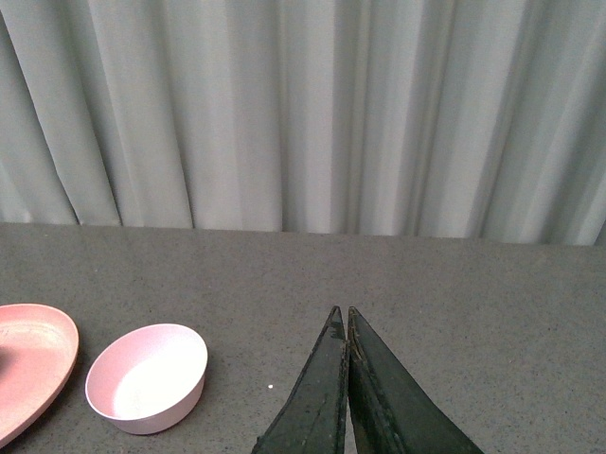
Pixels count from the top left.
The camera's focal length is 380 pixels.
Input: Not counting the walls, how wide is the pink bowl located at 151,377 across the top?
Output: around 115 millimeters
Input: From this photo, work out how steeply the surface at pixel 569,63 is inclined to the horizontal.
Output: around 88°
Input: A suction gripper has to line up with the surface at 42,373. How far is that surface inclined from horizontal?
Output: around 2°
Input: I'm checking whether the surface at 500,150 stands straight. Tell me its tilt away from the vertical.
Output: around 1°
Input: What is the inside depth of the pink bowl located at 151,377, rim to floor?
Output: around 40 millimeters
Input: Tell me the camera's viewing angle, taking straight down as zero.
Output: around 61°
